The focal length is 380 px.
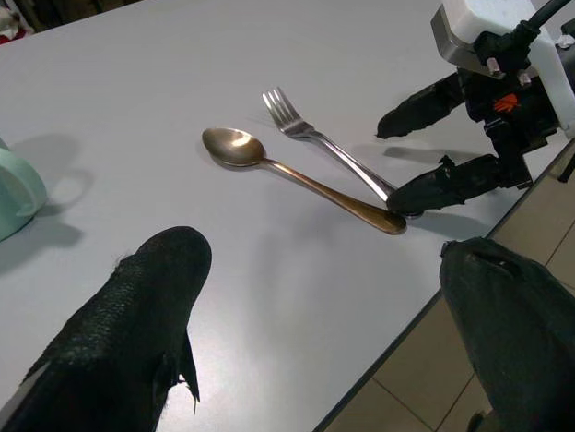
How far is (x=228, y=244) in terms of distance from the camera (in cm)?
26.3

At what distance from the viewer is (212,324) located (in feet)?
0.734

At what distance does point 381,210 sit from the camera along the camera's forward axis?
0.271 metres

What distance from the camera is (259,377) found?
201 millimetres

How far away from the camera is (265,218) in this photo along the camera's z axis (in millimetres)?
277

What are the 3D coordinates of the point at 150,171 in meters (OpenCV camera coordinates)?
(-0.117, -0.038, 0.324)

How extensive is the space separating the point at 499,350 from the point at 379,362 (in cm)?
13.9

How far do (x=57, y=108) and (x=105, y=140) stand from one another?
106 millimetres

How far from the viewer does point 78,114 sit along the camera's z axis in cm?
40.3

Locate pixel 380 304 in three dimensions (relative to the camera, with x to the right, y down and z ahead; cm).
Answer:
(5.5, 5.3, 22.4)

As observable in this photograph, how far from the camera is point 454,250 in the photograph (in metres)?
0.091

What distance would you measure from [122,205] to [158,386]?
25.6 cm

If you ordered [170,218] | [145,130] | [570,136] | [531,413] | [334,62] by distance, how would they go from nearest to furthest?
[531,413] → [570,136] → [170,218] → [145,130] → [334,62]

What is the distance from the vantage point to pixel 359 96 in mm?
375

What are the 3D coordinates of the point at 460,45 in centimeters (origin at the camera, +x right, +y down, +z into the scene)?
(8.0, -7.9, 17.3)

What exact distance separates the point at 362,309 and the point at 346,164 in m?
0.130

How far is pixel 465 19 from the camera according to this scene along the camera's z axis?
16.3cm

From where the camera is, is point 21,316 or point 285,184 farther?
point 285,184

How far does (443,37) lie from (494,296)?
0.486ft

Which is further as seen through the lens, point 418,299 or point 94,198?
point 94,198

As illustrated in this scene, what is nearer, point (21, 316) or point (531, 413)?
point (531, 413)

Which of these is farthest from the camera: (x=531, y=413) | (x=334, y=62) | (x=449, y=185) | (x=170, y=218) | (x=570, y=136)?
(x=334, y=62)

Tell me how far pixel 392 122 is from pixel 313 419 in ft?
0.726
